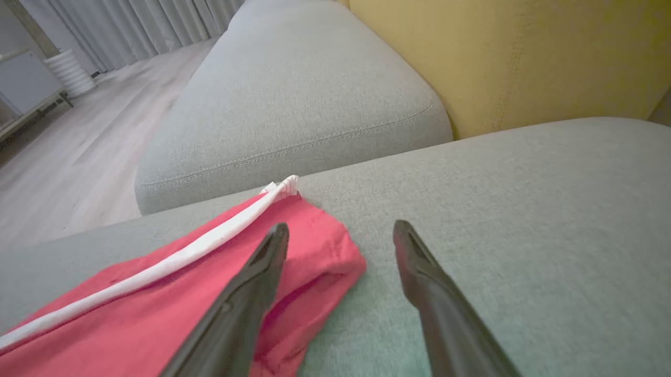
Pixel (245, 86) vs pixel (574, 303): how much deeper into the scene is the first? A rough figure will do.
About 0.36 metres

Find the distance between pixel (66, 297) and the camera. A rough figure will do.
About 0.19 metres

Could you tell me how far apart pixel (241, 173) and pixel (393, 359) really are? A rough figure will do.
About 0.35 metres

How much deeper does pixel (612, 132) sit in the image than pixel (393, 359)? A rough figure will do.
About 0.11 metres

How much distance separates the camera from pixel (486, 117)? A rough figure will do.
About 0.39 metres

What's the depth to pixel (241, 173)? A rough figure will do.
About 0.40 metres

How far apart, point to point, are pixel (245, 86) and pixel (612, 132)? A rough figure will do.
About 0.55 metres

